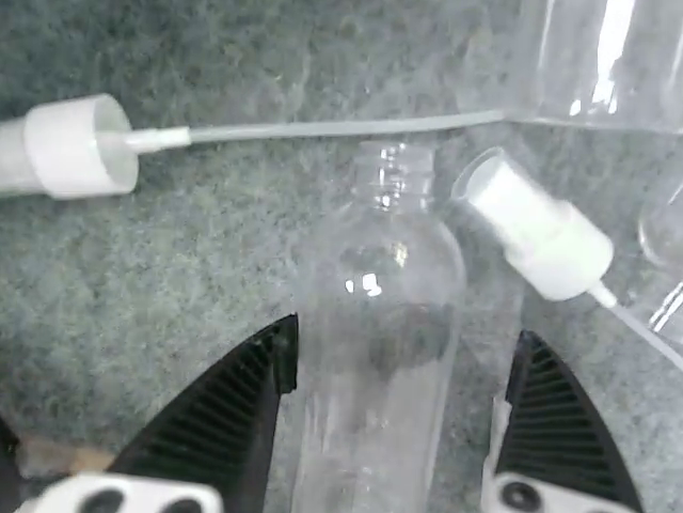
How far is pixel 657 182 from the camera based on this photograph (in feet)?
0.475

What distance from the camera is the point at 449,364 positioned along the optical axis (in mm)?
153

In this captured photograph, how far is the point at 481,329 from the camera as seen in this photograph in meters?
0.152

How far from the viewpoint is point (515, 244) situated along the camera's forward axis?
13.3 cm

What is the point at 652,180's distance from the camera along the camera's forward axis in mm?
144

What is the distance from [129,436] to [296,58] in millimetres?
126

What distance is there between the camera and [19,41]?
11.9 centimetres

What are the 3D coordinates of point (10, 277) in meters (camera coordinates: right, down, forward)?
(-0.097, 0.006, 0.136)

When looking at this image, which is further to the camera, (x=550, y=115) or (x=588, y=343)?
(x=588, y=343)

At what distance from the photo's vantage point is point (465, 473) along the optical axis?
0.549 ft

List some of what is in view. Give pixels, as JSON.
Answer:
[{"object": "uncapped clear bottle", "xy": [378, 289]}]

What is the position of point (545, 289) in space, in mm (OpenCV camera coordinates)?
(55, 9, 138)

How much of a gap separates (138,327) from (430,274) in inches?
3.45

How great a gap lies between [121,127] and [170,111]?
0.013m

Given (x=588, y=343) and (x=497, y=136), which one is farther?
(x=588, y=343)

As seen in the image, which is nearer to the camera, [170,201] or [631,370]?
[170,201]

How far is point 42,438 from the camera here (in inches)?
5.93

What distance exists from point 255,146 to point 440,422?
0.345 feet
